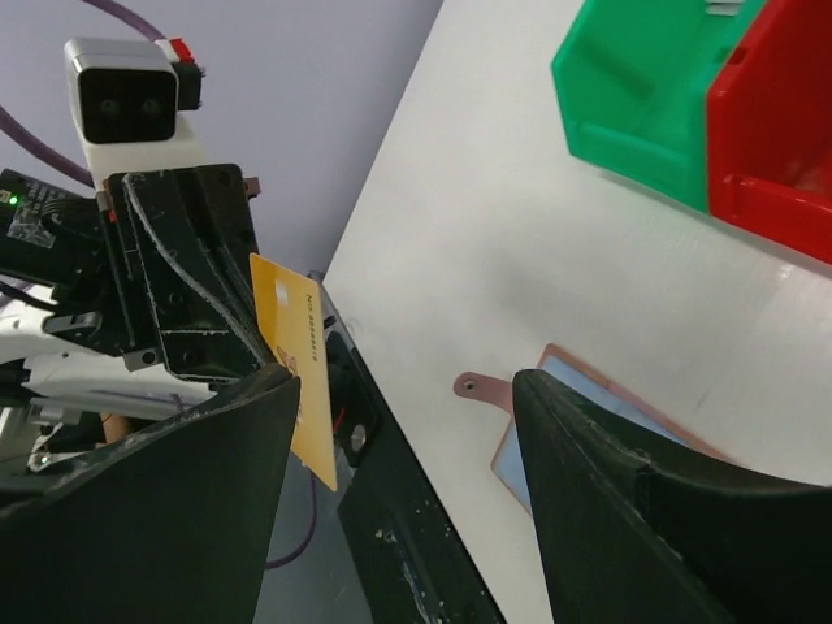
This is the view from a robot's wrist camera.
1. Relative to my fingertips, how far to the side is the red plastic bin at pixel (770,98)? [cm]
Right: 15.6 cm
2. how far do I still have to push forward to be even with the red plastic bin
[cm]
12.7 cm
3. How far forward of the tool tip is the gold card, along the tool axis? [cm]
4.1 cm
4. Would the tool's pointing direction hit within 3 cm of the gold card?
No
